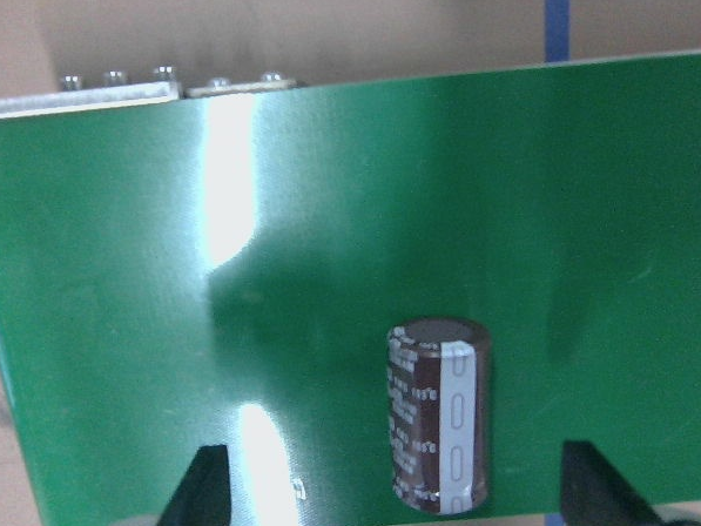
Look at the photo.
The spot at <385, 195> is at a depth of 7 inches.
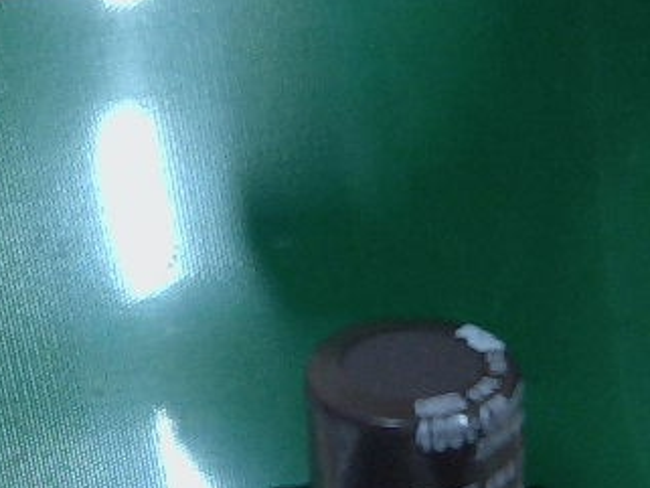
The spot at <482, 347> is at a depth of 5 inches.
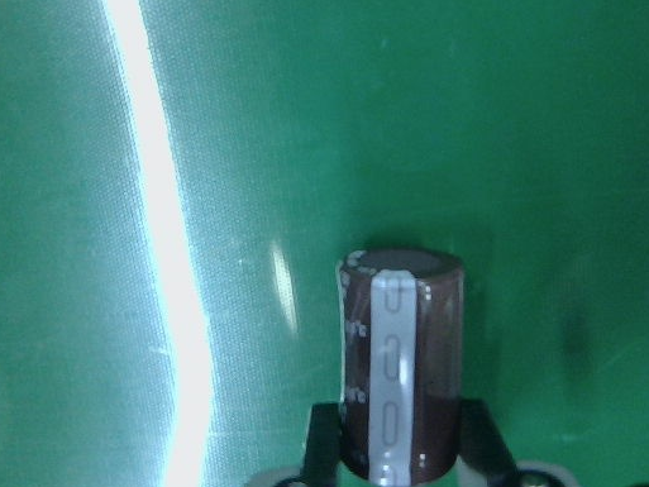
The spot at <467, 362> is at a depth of 6 inches.
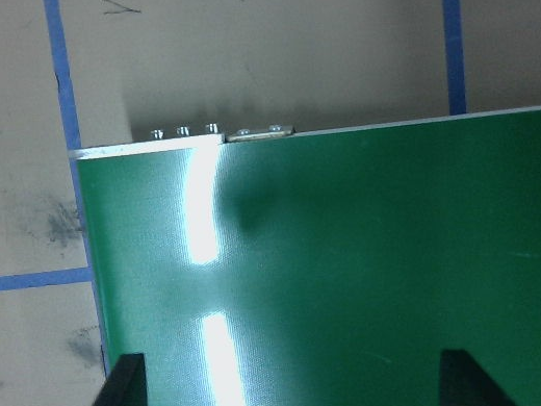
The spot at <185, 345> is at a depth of 10 inches.
